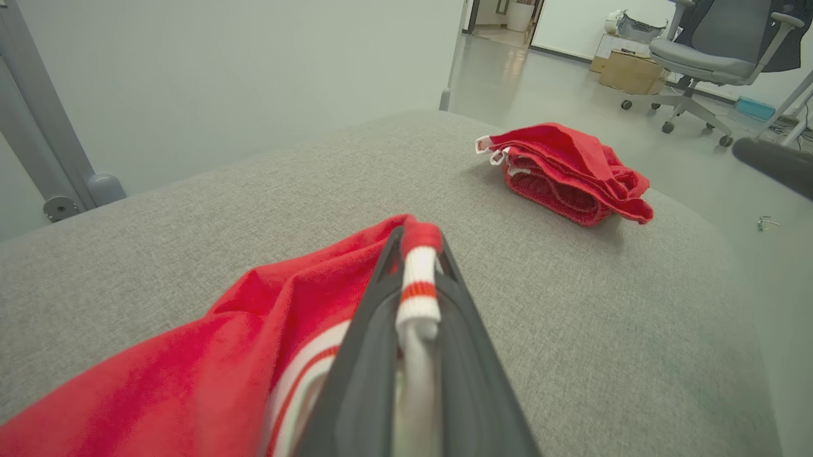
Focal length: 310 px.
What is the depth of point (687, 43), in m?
1.950
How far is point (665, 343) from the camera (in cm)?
19.5
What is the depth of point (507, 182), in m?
0.310
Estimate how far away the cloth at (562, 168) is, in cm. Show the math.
True size ≈ 14.6 cm
Endpoints: (495, 135), (653, 214)
Size in the image = √((653 − 495)² + (214 − 135)²) = 177 px
Depth = focal length × true size ÷ size in the image = 310 × 14.6 ÷ 177 = 25.6 cm
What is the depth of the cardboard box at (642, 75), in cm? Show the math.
True size ≈ 49.9 cm
Endpoints: (606, 63), (664, 83)
Size in the image = √((664 − 606)² + (83 − 63)²) = 61 px
Depth = focal length × true size ÷ size in the image = 310 × 49.9 ÷ 61 = 253.6 cm
